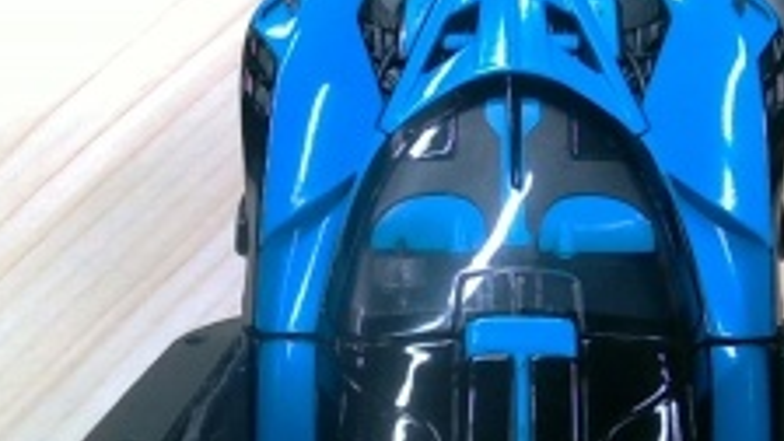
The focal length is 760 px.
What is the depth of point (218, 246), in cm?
17.8
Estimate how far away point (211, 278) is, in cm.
17.5
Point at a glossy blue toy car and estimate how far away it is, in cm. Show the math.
Position in the image: (516, 57)
Endpoints: (246, 316), (778, 316)
Size in pixels = 778 − 246 = 532 px
Physical size ≈ 5.8 cm
Distance = focal length × physical size ÷ size in pixels = 760 × 5.8 ÷ 532 = 8.3 cm
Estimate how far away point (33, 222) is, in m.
0.18
